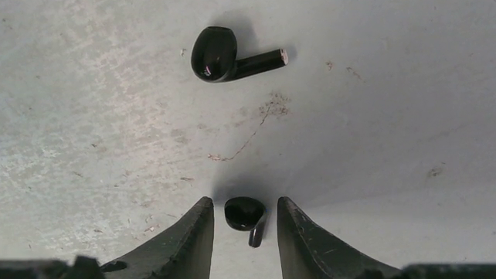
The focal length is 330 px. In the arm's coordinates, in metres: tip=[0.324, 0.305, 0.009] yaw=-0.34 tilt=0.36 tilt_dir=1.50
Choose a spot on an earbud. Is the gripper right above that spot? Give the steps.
Earbud: pixel (216, 66)
Spot straight below the gripper: (243, 201)
Gap right in the picture ≈ -0.006 m
Gap up in the picture ≈ 0.063 m
Picture right, in the arm's axes = (cos(yaw), sin(yaw)) = (cos(-0.34), sin(-0.34)) = (0.943, -0.333)
Picture up, in the arm's axes = (-sin(yaw), cos(yaw)) = (0.333, 0.943)
Move = gap right · picture right + gap up · picture up = -0.006 · (0.943, -0.333) + 0.063 · (0.333, 0.943) = (0.015, 0.061) m
Target = tip + move = (0.324, 0.305) + (0.015, 0.061) = (0.339, 0.366) m
Length of the move = √(0.015² + 0.061²) = 0.063 m
Lined up (within 0.02 m)? 0.063 ≥ 0.02, so no
